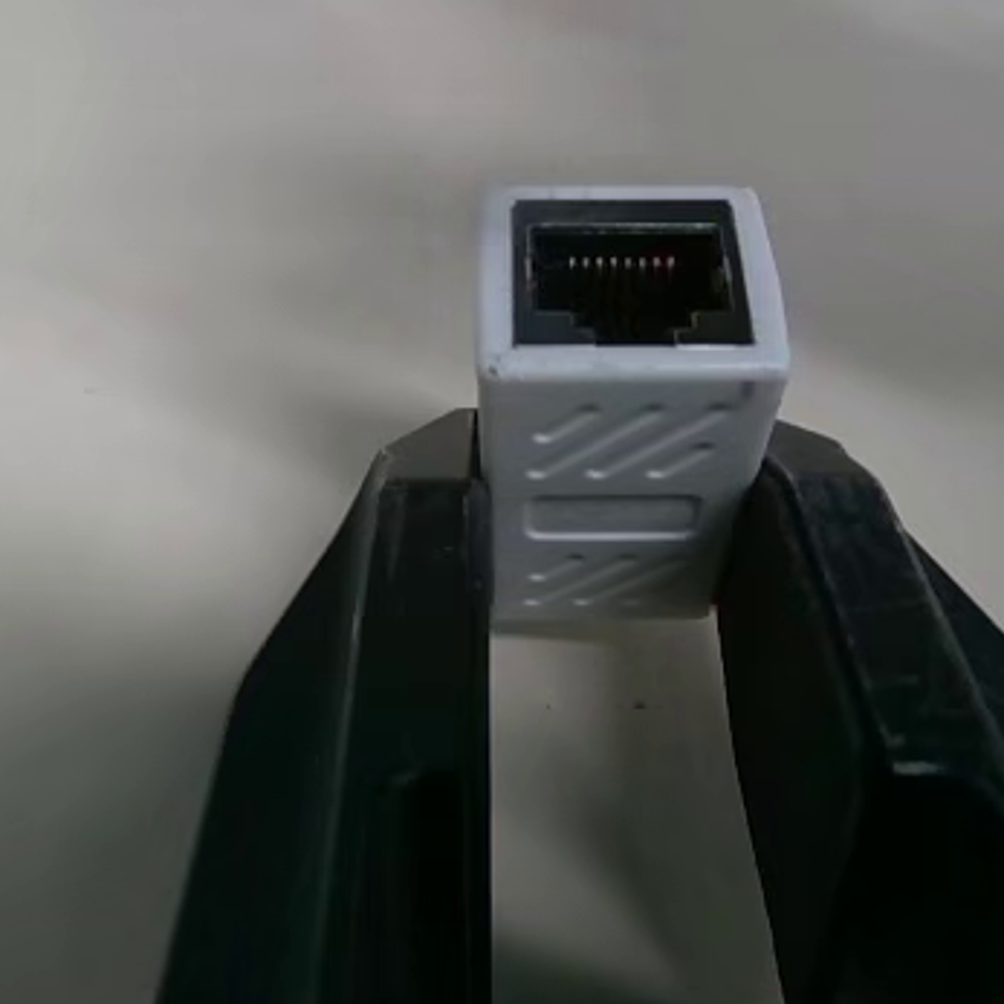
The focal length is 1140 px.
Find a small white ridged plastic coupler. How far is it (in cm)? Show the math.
Position in the image: (617, 403)
Edges: (478, 409), (776, 409)
Apparent size = 776 - 478 = 298 px
True size ~ 2.0 cm
Distance from the camera = focal length * true size / apparent size = 1140 * 2.0 / 298 = 7.7 cm
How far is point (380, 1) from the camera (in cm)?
18.0
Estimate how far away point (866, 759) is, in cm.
6.1
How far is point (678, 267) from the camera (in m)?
0.083
